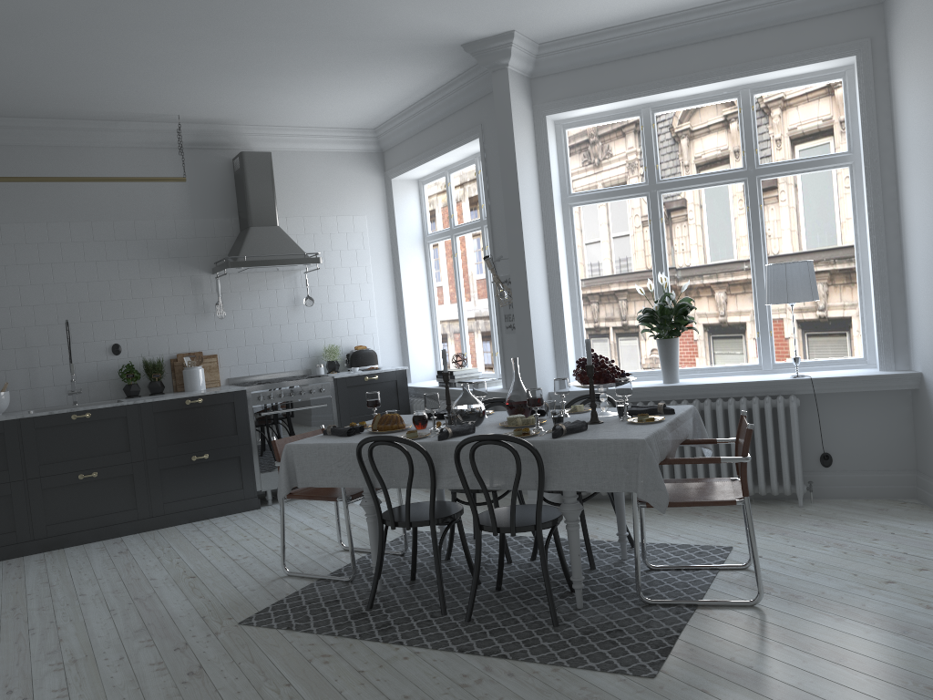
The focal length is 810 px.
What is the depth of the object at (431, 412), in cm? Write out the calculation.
Edges: (431, 393), (434, 431)
Actual size ≈ 20.6 cm
Size in the image = sqrt((434 - 431)^2 + (431 - 393)^2) = 38 px
Distance = focal length * actual size / size in the image = 810 * 20.6 / 38 = 439.1 cm
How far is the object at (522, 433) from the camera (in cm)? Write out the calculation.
Edges: (507, 433), (535, 429)
Actual size ≈ 13.7 cm
Size in the image = sqrt((535 - 507)^2 + (433 - 429)^2) = 28 px
Distance = focal length * actual size / size in the image = 810 * 13.7 / 28 = 396.3 cm
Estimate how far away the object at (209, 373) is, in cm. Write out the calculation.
Edges: (171, 372), (219, 372)
Actual size ≈ 42.9 cm
Size in the image = 219 - 171 = 48 px
Distance = focal length * actual size / size in the image = 810 * 42.9 / 48 = 723.9 cm
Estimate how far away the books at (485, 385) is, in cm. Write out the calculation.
Edges: (456, 385), (502, 385)
Actual size ≈ 39.9 cm
Size in the image = 502 - 456 = 46 px
Distance = focal length * actual size / size in the image = 810 * 39.9 / 46 = 702.6 cm
